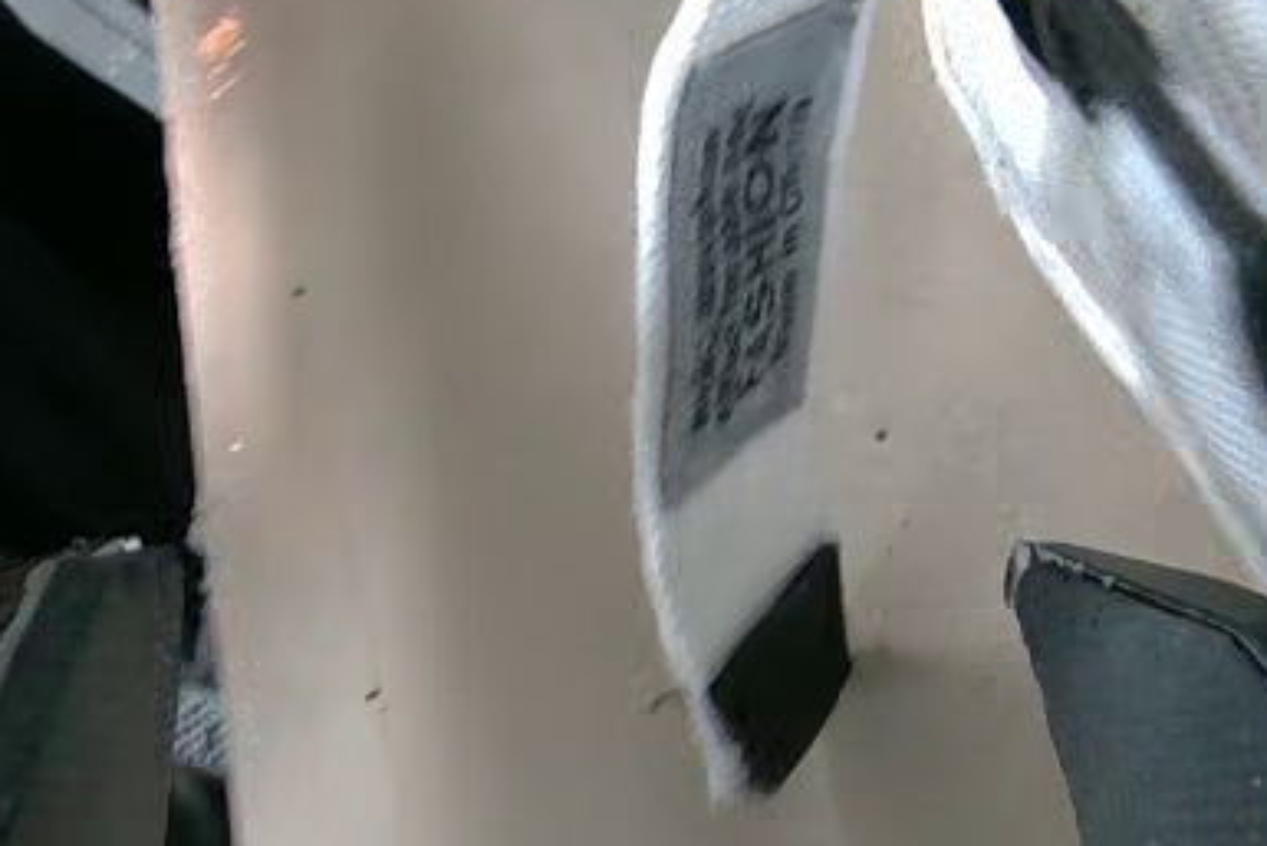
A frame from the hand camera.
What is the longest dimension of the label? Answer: 3.4 cm
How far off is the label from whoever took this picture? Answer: 8.7 cm
